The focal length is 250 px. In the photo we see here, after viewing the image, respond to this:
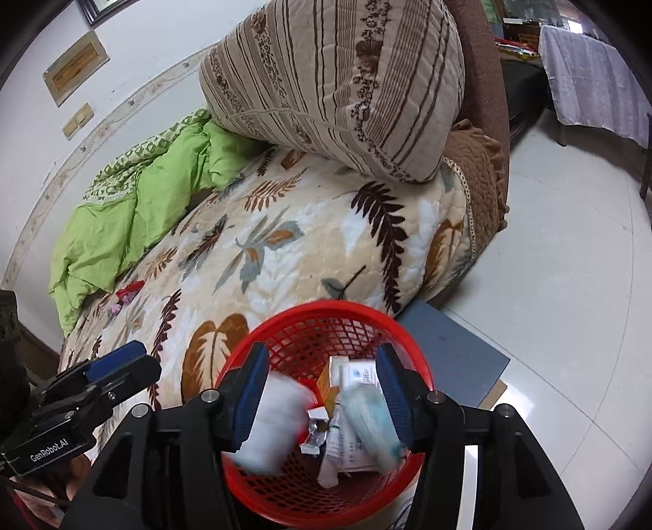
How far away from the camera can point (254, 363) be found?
10.4cm

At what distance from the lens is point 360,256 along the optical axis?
0.296 metres

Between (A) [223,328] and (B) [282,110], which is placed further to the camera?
(B) [282,110]

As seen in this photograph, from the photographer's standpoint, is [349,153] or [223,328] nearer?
[223,328]

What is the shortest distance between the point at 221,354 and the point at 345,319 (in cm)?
15.8

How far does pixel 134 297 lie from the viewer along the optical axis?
51.0 centimetres

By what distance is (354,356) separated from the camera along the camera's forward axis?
11.14 inches

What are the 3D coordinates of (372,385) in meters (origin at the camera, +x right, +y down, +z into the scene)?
(0.047, 0.095, 0.212)

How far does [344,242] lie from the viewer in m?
0.308

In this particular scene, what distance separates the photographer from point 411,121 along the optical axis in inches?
8.64

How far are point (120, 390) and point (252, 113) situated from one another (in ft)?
2.098

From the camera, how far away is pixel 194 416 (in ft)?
0.210

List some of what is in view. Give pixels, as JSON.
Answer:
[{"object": "blurred white wad", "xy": [270, 420]}]

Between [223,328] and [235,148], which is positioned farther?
[235,148]

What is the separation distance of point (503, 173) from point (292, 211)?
1.357 ft

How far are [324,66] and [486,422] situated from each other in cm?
35.9

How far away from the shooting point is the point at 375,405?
0.640 ft

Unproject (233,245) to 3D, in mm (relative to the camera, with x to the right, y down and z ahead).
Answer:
(-154, -63, 416)
